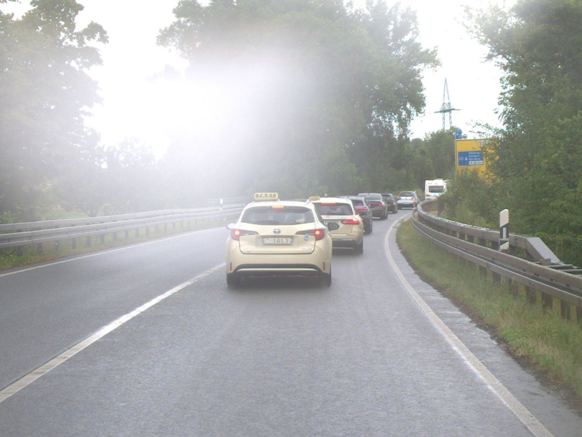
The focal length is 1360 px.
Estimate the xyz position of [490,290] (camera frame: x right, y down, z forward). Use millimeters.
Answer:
(2931, 1050, 19963)

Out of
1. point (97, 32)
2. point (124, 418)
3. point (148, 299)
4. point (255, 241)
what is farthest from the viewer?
point (97, 32)

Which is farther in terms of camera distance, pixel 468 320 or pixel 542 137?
pixel 542 137

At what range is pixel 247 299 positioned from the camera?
66.2ft

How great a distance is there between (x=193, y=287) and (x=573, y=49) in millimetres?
16257

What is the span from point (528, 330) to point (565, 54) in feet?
73.3

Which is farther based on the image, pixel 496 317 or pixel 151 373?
pixel 496 317

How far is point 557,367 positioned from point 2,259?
21.8 meters

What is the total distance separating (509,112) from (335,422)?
27.7m

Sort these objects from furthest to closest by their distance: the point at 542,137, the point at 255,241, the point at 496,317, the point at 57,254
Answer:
the point at 57,254 → the point at 542,137 → the point at 255,241 → the point at 496,317

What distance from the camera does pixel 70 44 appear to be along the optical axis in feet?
149

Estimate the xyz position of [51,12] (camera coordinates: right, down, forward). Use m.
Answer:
(-7.41, -6.30, 42.23)

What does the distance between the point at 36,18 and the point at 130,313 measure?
30785 millimetres

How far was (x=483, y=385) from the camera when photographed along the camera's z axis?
36.1 ft

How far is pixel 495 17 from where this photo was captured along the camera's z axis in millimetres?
40859

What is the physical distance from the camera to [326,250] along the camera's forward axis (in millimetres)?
21814

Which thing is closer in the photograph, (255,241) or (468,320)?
(468,320)

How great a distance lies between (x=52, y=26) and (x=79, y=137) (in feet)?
12.7

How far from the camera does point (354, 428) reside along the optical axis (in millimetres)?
8975

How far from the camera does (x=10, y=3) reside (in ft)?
150

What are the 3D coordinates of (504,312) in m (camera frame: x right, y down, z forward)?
(2.58, 1.13, 16.48)

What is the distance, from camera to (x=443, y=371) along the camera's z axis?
11.8 meters

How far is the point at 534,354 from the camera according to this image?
12.6m
